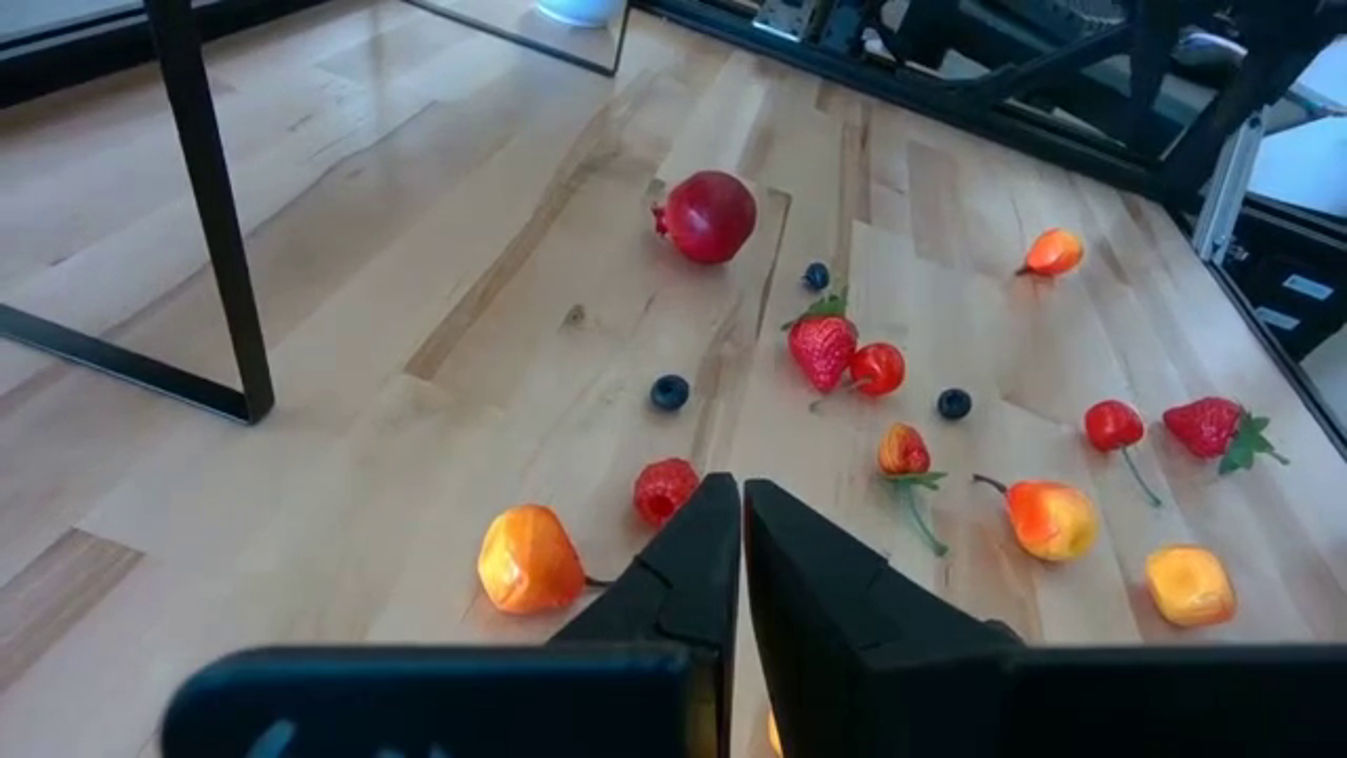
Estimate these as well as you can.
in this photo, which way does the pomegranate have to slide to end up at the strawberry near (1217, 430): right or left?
right
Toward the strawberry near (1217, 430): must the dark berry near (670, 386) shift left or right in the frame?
right
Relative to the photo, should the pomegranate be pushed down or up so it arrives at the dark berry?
down
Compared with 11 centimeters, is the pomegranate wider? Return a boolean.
false
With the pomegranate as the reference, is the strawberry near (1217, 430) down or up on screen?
down
